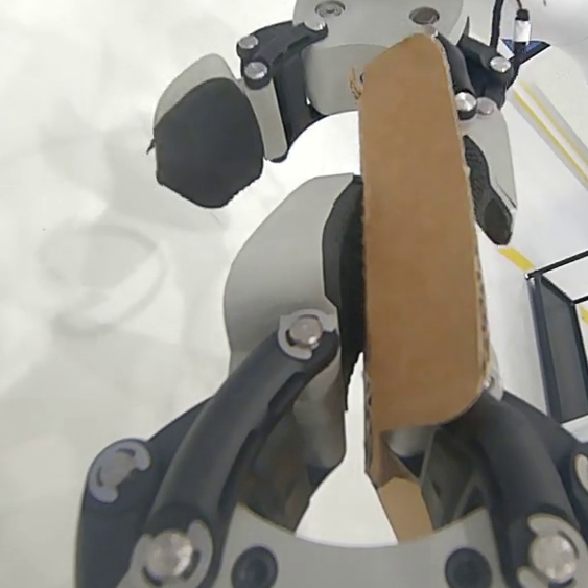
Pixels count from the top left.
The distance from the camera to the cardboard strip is 0.098m.
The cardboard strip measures 0.023m across.
